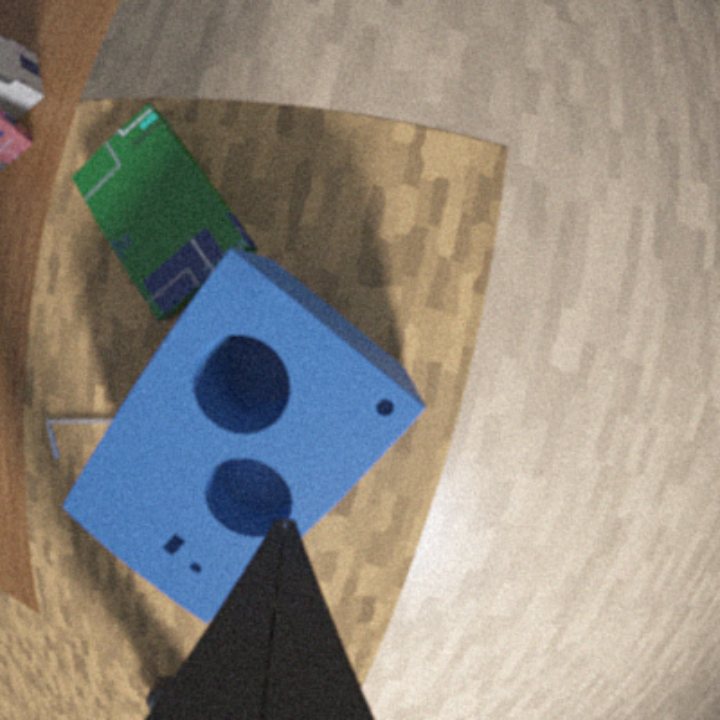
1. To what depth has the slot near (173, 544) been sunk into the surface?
0.7 centimeters
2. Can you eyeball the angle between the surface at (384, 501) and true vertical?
90 degrees
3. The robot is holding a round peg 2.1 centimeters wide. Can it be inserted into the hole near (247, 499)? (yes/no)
yes
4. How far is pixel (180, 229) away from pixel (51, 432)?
17.6 centimeters
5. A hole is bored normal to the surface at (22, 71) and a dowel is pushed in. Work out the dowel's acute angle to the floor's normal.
90 degrees
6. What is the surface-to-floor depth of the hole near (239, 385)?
5.0 centimeters
